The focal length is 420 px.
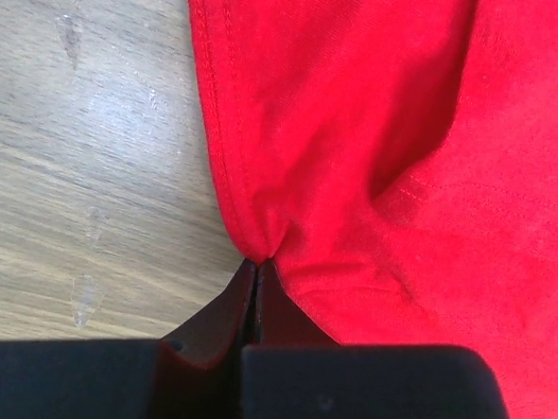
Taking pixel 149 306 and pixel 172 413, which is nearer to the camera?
pixel 172 413

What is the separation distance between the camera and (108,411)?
0.03 metres

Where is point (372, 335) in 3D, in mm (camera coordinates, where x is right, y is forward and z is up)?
(37, 164, -50)

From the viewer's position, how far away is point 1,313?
0.512 ft

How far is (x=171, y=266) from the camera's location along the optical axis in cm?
15.2

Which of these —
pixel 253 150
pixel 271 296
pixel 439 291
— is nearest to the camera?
pixel 271 296

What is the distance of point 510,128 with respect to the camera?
13.1cm

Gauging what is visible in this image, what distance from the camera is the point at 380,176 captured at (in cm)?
13.9

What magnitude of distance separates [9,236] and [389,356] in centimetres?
15.0

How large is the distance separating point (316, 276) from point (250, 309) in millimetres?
55

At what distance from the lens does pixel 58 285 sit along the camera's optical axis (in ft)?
0.50

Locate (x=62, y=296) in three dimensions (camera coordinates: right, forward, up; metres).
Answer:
(-0.082, 0.154, -0.033)

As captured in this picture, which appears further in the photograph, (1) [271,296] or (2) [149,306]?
(2) [149,306]

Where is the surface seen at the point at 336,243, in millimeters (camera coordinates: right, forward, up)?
(21, 148, -12)

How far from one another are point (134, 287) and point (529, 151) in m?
0.15

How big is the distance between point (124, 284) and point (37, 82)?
2.93 inches

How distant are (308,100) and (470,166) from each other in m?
0.06

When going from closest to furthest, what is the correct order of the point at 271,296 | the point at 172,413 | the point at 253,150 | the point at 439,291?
the point at 172,413, the point at 271,296, the point at 253,150, the point at 439,291

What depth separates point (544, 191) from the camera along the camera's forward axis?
0.14 meters

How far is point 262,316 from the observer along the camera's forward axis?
91mm

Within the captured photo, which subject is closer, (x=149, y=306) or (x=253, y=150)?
(x=253, y=150)

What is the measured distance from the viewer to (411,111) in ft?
0.43

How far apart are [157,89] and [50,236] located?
2.57 inches
